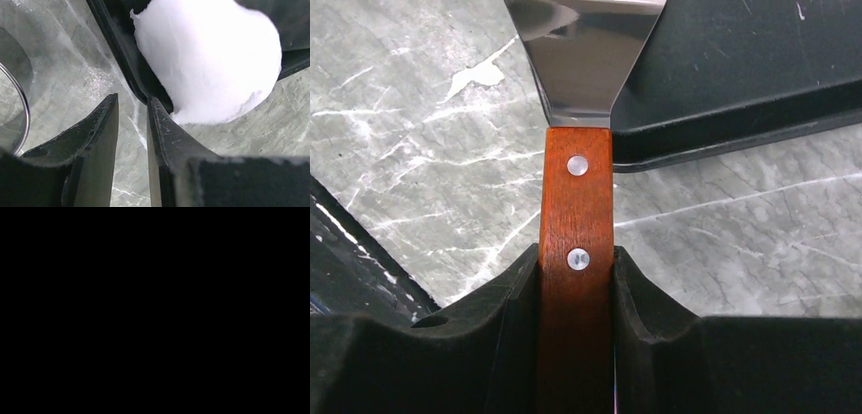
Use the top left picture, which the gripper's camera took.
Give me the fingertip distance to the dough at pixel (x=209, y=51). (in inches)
The gap is 1.9 inches.
